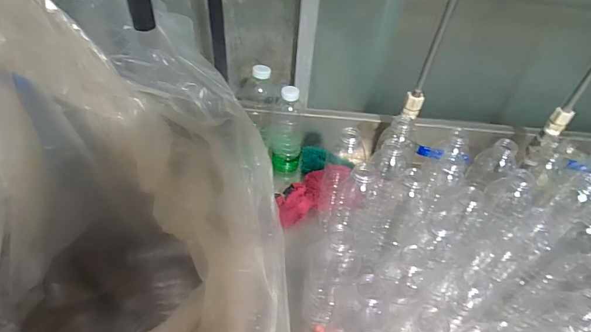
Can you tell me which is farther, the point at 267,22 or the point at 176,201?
the point at 267,22

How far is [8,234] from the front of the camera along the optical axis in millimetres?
464

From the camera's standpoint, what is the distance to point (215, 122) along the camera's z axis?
1.555 ft

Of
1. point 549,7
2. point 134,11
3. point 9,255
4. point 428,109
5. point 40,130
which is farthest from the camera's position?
point 428,109

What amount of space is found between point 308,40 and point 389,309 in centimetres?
49.8

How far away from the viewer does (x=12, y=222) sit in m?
0.453

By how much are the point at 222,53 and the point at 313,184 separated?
273mm

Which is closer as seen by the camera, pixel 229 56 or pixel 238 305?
pixel 238 305

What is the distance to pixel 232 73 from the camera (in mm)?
830

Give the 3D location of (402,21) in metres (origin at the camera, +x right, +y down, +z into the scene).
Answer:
(0.208, -0.281, 0.729)

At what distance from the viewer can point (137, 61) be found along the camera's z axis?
1.392 ft

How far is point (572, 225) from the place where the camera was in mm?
484

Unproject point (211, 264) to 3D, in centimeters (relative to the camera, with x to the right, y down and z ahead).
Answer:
(-11.5, 13.6, 51.6)

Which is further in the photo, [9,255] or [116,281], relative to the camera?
[116,281]

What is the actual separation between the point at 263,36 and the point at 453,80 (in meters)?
0.497

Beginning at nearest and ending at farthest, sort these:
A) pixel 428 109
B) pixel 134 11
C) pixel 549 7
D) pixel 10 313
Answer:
pixel 134 11 < pixel 10 313 < pixel 549 7 < pixel 428 109

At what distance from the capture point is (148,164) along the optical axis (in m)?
0.458

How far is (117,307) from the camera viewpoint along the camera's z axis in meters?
0.733

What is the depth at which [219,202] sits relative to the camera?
20.27 inches

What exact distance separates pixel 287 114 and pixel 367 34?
0.233 m

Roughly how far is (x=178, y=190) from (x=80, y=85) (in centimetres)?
17.6

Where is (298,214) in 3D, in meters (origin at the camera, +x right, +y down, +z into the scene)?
(0.005, 0.085, 0.658)

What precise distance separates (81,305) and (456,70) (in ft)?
3.199
